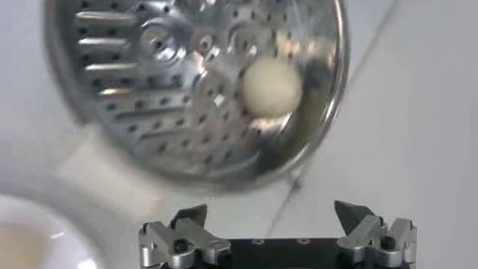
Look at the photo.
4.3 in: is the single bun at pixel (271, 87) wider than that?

no

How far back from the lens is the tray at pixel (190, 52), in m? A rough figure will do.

0.34

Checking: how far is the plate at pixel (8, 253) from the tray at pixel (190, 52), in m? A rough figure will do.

0.32

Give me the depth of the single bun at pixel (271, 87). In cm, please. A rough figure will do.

35

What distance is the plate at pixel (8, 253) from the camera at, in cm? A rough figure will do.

37

